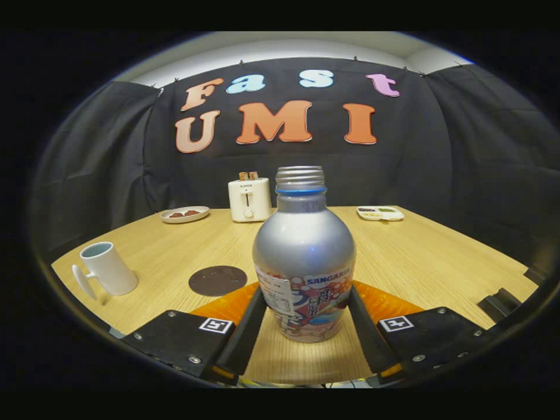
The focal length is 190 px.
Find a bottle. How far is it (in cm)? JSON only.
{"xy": [304, 244], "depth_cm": 10.1}
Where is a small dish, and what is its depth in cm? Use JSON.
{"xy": [200, 213], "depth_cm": 69.1}
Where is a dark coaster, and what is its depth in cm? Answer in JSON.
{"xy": [216, 280], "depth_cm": 27.0}
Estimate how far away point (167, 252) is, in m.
0.36
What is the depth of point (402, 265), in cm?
31.3
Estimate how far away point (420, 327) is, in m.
0.06
